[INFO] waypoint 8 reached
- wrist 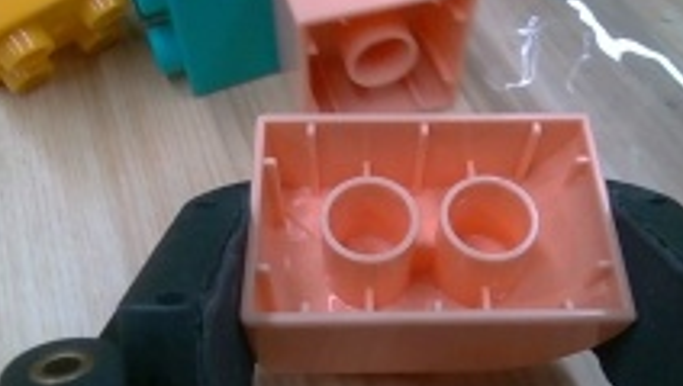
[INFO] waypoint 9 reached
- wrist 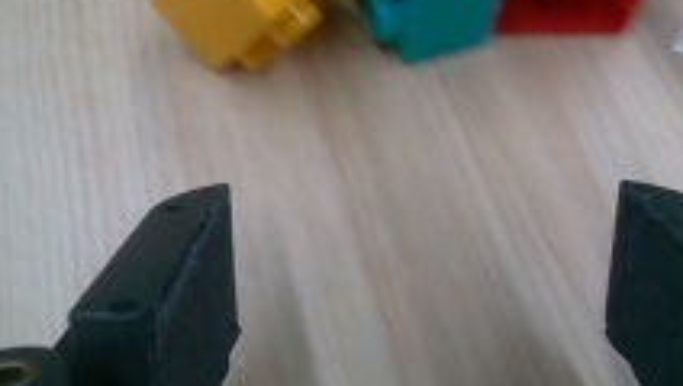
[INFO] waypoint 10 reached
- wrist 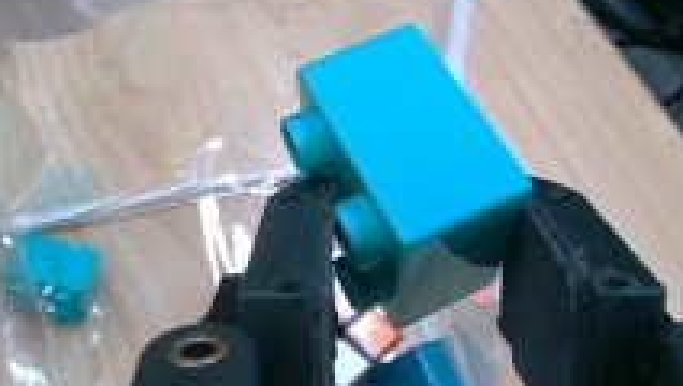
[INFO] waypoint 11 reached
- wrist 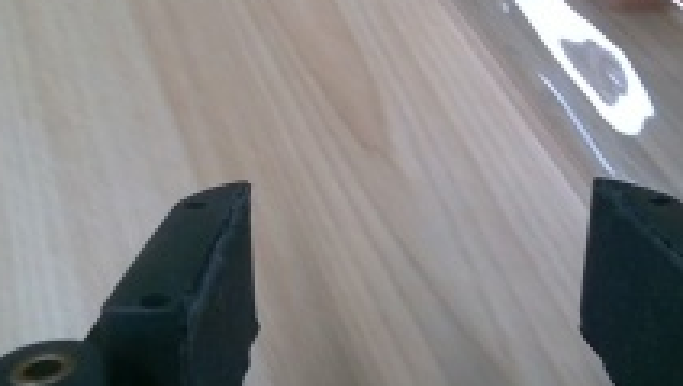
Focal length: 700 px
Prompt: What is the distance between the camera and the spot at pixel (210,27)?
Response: 0.174 m.

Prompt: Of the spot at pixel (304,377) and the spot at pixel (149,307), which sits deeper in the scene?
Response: The spot at pixel (304,377).

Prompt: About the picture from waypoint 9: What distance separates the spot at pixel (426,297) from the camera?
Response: 0.121 m.

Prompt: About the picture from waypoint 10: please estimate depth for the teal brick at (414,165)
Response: 0.090 m.

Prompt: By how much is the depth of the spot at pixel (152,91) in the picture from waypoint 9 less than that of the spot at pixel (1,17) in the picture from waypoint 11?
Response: 0.039 m.

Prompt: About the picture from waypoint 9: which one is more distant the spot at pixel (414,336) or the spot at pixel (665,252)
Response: The spot at pixel (414,336).

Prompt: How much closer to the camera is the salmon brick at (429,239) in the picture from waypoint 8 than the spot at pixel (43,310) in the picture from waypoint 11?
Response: 0.043 m.

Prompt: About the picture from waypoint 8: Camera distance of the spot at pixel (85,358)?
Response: 0.065 m.

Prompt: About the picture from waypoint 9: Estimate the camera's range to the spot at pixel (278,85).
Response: 0.142 m.

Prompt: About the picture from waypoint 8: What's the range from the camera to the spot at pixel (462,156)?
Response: 0.093 m.

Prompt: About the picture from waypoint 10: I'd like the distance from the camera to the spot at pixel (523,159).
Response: 0.424 m.

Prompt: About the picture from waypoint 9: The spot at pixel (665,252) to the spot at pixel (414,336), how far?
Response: 0.047 m.

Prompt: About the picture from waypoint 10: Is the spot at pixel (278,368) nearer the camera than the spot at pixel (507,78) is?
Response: Yes.

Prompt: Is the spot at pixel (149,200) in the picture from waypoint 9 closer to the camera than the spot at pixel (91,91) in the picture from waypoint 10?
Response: Yes.

